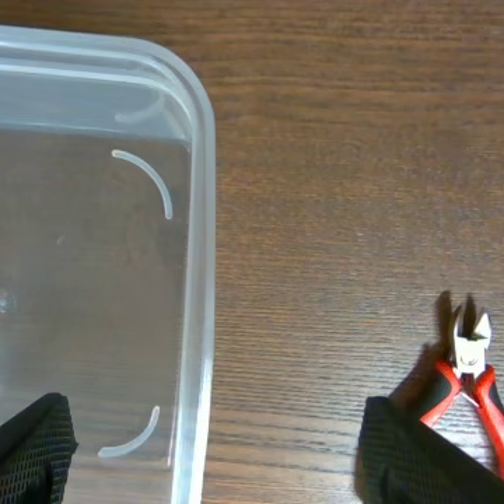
Q1. From the wrist camera view, how far is the pliers from the fingertips? Round it. Use a full sentence.
A1. The separation between the fingertips and the pliers measures 16 cm.

